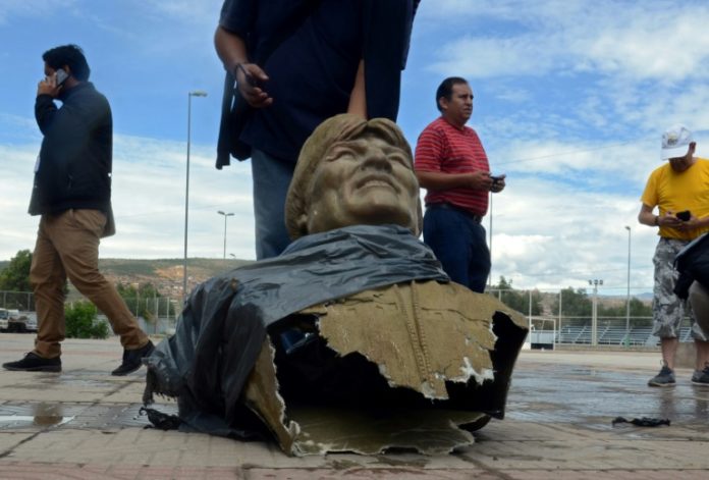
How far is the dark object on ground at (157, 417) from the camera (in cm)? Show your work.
Edge pixels: (138, 413), (180, 425)
Actual size ≈ 15.2 cm
Size in the image = √((180 - 138)² + (425 - 413)²) = 44 px
Focal length ≈ 860 px
Depth = focal length × actual size / size in the image = 860 × 15.2 / 44 = 297.1 cm
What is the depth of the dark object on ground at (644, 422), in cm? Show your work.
Edge pixels: (611, 421), (671, 423)
Actual size ≈ 23.5 cm
Size in the image = √((671 - 611)² + (423 - 421)²) = 60 px
Depth = focal length × actual size / size in the image = 860 × 23.5 / 60 = 336.8 cm
